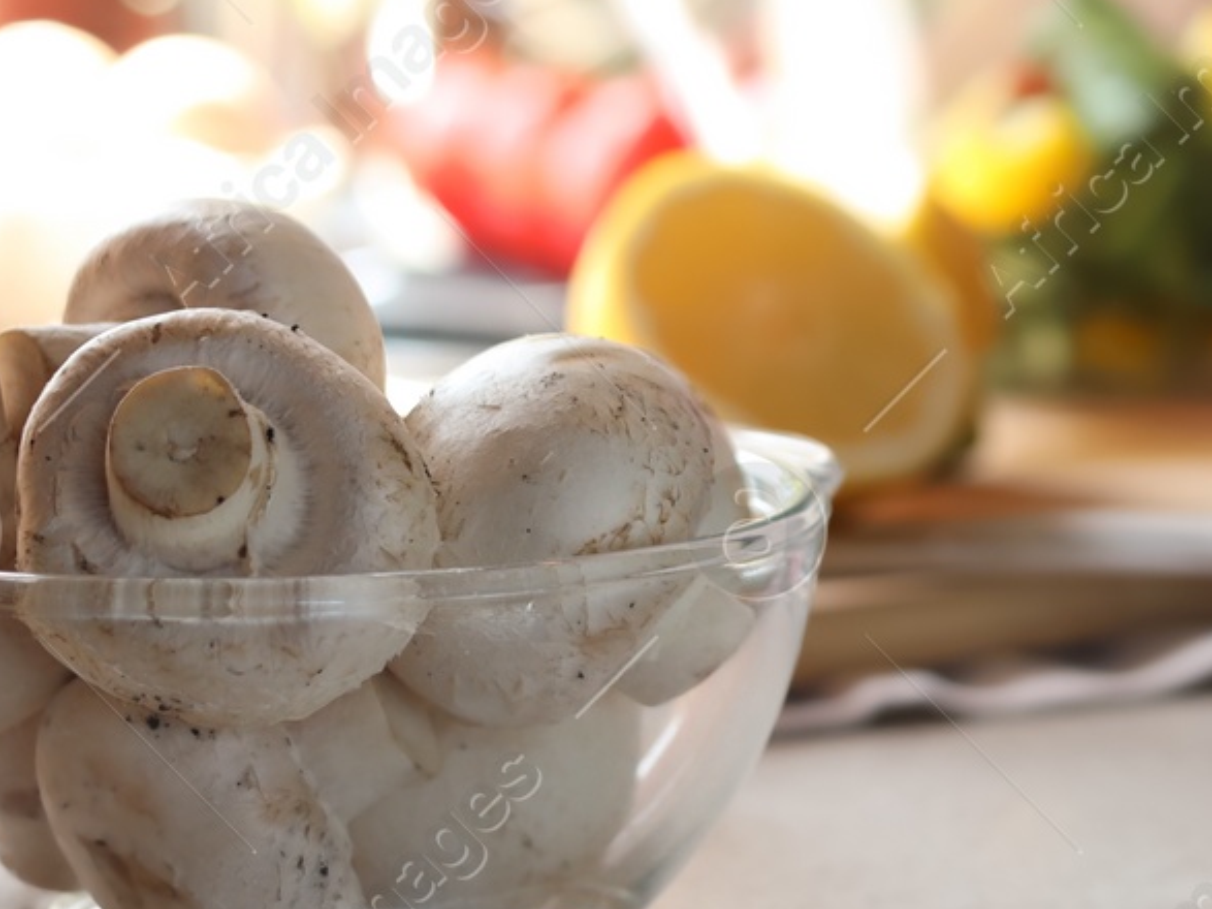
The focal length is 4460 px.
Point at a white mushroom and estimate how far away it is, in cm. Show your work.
Position in the image: (221, 511)
Endpoints: (102, 333), (337, 697)
Apparent size = √((337 − 102)² + (697 − 333)²) = 433 px
True size ≈ 4.9 cm
Depth = focal length × true size ÷ apparent size = 4460 × 4.9 ÷ 433 = 50.5 cm
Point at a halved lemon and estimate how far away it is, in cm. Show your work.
Position in the image: (783, 310)
Endpoints: (603, 211), (967, 416)
Apparent size = √((967 − 603)² + (416 − 211)²) = 418 px
True size ≈ 6.9 cm
Depth = focal length × true size ÷ apparent size = 4460 × 6.9 ÷ 418 = 73.6 cm
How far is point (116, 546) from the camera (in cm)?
50.4
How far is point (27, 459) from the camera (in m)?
0.505
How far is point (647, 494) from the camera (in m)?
0.524
